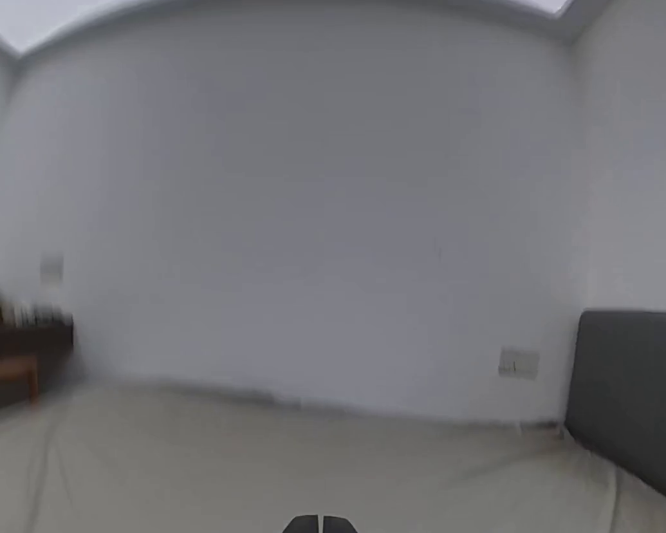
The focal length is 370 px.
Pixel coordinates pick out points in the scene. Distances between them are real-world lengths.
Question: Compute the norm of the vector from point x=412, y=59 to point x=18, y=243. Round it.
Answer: Roughly 2.2 m

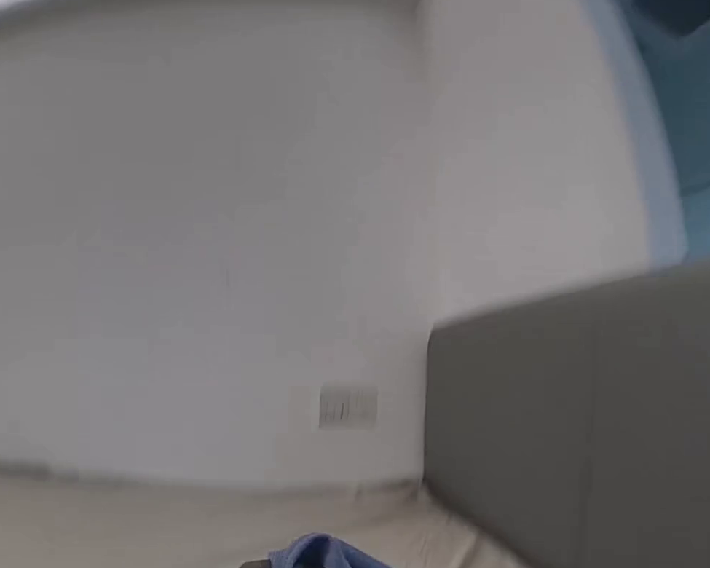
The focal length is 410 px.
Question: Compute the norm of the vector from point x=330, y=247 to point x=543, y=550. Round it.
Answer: Roughly 1.0 m

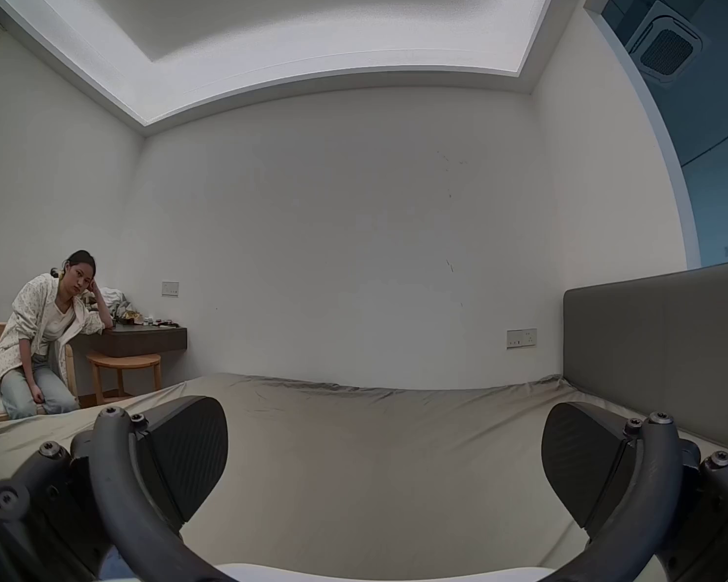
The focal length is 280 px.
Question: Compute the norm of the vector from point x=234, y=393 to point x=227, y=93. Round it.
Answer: Roughly 2.0 m

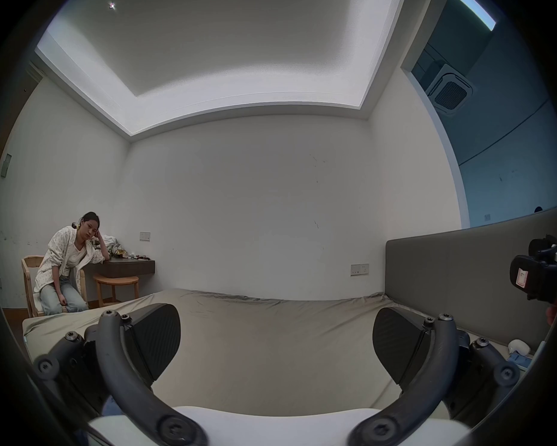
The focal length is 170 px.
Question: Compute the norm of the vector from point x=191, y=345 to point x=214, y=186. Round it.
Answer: Roughly 1.4 m

